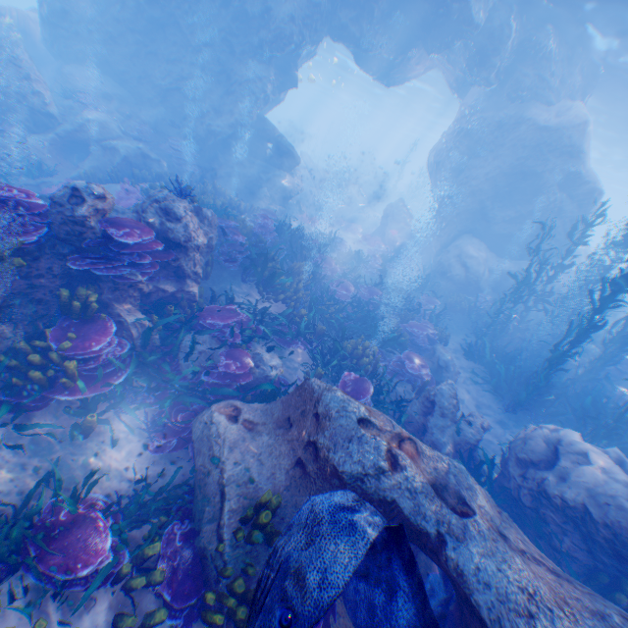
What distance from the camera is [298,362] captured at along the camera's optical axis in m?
8.76

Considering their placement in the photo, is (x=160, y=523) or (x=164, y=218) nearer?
(x=160, y=523)

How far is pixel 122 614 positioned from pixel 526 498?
275 inches

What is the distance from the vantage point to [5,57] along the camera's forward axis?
12.6m

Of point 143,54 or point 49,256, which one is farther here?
point 143,54

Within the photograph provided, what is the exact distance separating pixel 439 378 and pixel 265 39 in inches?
661

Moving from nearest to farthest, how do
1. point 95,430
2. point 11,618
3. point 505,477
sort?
point 11,618
point 95,430
point 505,477

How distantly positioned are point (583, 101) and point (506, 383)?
56.5ft

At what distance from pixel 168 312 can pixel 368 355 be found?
18.1ft

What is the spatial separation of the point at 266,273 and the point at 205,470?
5.90 meters

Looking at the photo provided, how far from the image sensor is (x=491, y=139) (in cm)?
1659

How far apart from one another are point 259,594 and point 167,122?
67.2ft

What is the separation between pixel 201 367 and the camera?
686 cm

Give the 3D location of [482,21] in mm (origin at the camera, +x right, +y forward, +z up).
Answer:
(7084, 13219, 12331)

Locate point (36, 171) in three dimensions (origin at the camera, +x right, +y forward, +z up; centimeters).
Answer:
(-1130, 1280, 582)

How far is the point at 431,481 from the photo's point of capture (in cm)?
456

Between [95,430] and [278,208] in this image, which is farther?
[278,208]

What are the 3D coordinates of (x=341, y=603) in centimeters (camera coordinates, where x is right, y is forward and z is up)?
(37, 412, -380)

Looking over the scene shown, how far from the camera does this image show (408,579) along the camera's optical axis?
3.35m

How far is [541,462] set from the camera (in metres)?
6.40

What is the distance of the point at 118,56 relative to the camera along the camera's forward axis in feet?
53.2

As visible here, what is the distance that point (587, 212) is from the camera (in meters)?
15.7

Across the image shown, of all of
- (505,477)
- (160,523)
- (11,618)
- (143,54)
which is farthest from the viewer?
(143,54)
